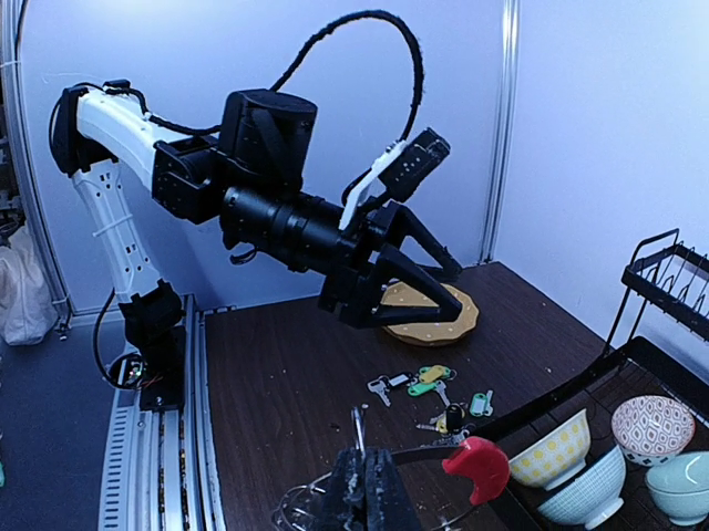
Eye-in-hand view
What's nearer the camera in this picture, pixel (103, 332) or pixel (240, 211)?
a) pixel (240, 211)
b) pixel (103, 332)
a
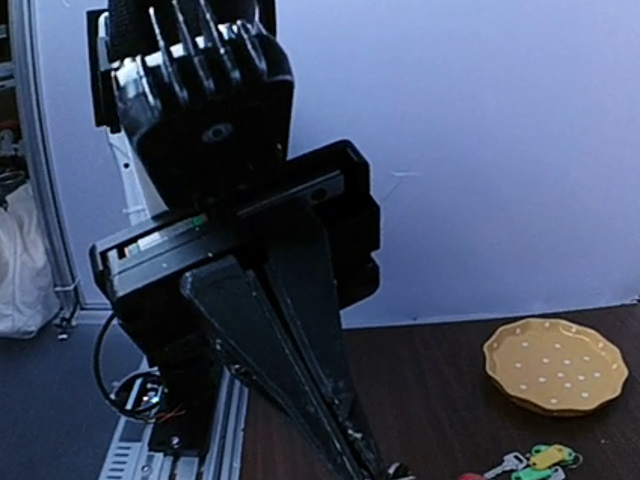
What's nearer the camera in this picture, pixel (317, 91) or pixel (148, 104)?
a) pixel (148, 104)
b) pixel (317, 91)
a
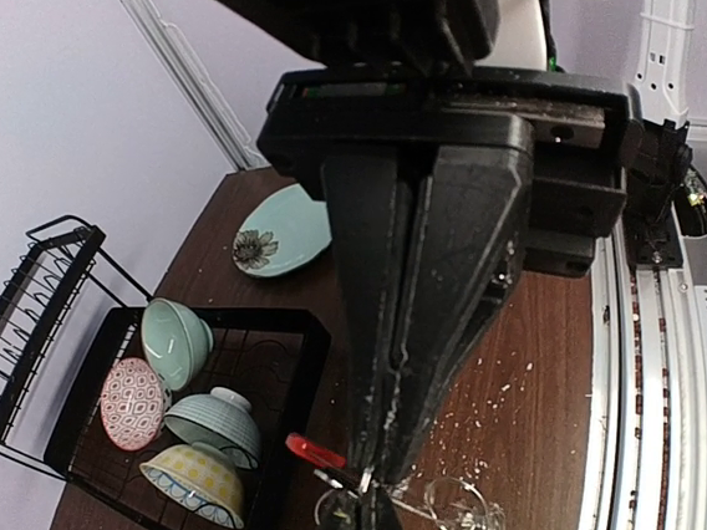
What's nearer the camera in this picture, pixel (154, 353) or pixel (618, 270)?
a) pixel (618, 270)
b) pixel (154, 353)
a
